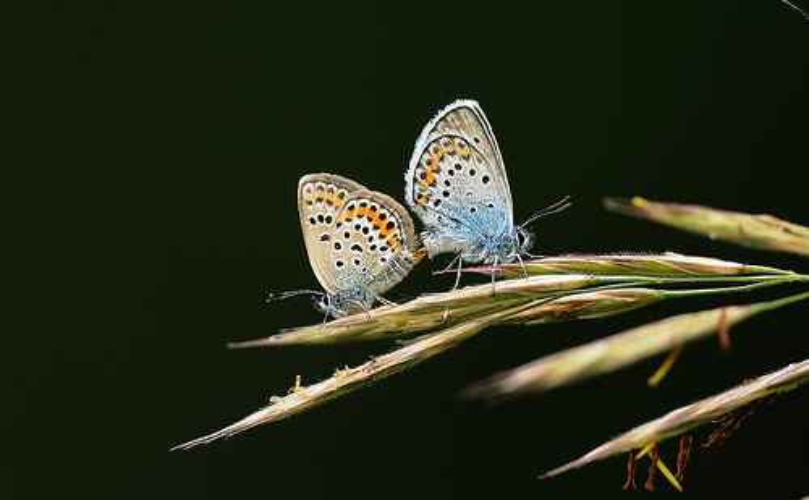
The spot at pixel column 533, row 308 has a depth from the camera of 9.9 cm.
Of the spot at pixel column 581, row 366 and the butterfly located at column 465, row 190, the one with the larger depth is the butterfly located at column 465, row 190.
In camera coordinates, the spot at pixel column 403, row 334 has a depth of 10.1 cm.
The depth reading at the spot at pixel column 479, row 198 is 12.7 cm.
